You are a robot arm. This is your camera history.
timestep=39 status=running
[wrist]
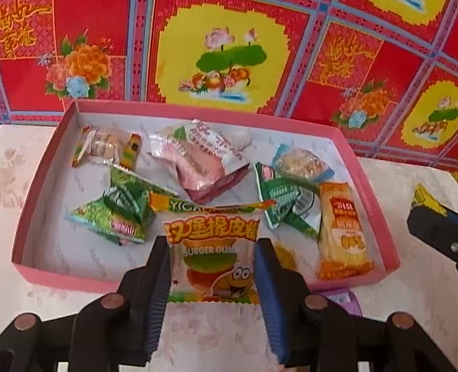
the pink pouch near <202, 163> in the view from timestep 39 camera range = 23 cm
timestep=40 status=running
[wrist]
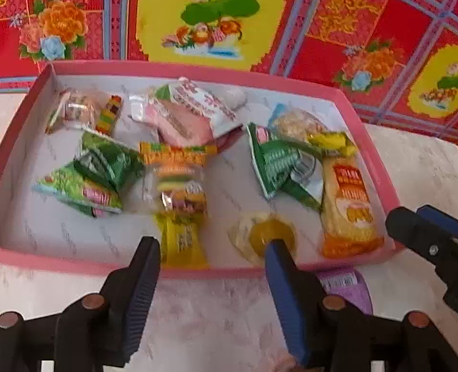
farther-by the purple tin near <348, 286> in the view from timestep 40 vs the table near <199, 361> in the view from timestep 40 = 3 cm
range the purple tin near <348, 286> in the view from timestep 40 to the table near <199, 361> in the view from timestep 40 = 10 cm
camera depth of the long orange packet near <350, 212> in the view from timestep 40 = 19 cm
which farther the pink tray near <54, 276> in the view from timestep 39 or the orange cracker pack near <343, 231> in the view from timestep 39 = the orange cracker pack
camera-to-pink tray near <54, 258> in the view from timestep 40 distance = 12 cm
